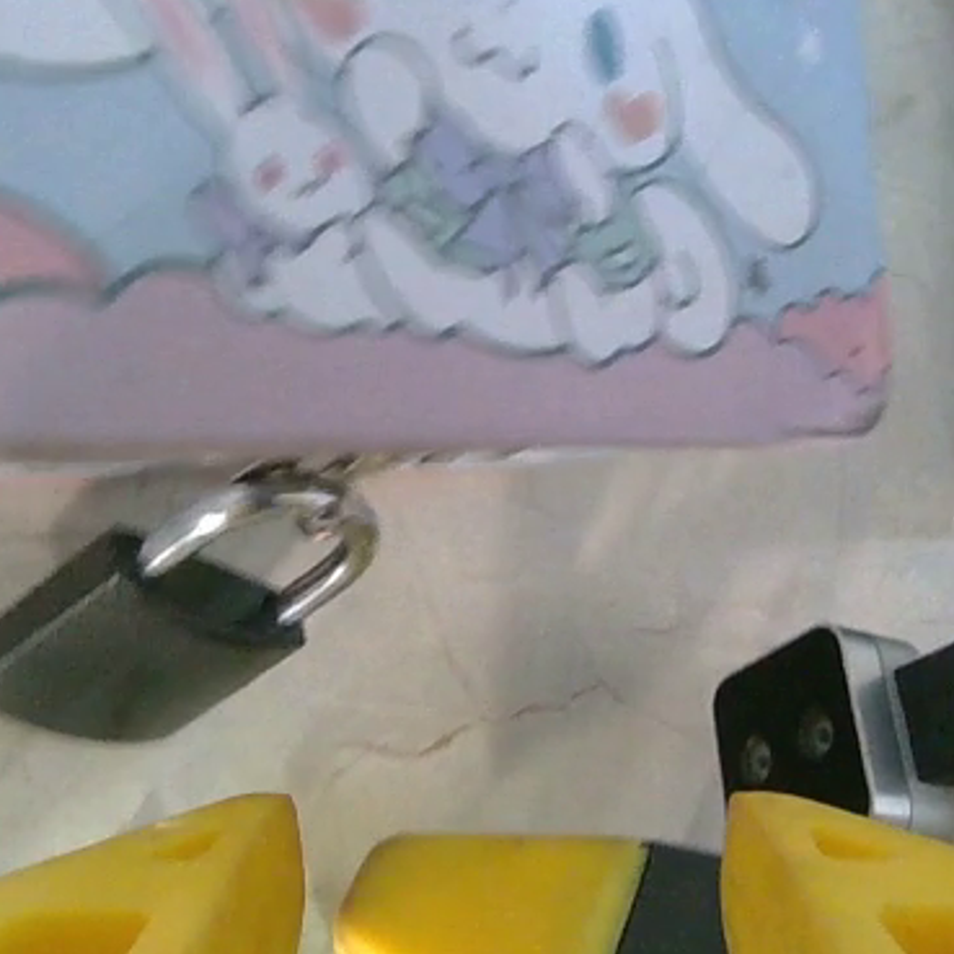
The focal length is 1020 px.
Along the tool's pointing axis, how far past the tip is the pastel cartoon tin at pixel (469, 127)?
3.5 centimetres.

Give me the in-plane correction for aiming the gripper at the pastel cartoon tin at pixel (469, 127).
Left by 0.4 centimetres, then up by 5.9 centimetres.

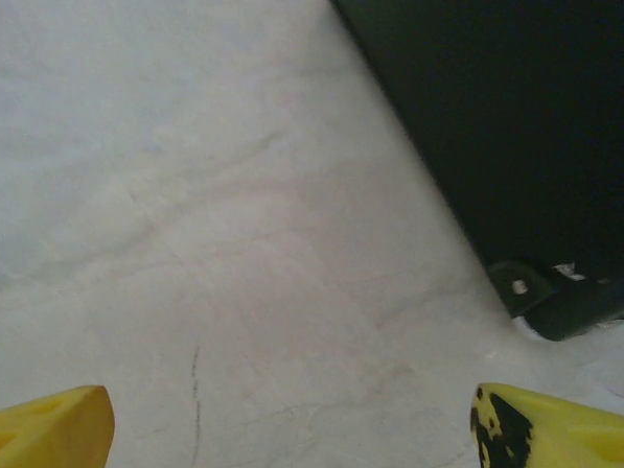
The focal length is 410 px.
Along the tool's pointing axis, how far past the tip is the black briefcase at pixel (499, 136)?
10.8 centimetres.

Give me the in-plane correction for aiming the gripper at the black briefcase at pixel (499, 136).
Right by 8.8 centimetres, then up by 4.0 centimetres.

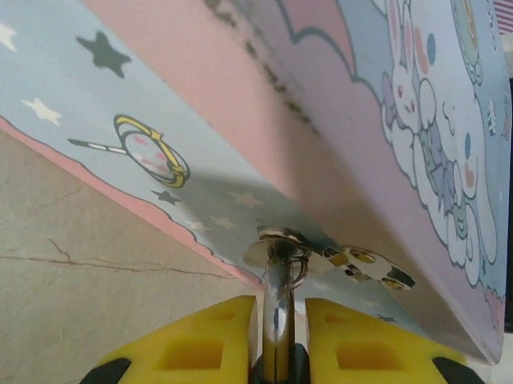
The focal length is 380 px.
Give me the in-plane correction for aiming the gripper at the silver shackle at pixel (279, 281).
Left by 0.0 centimetres, then up by 1.9 centimetres.

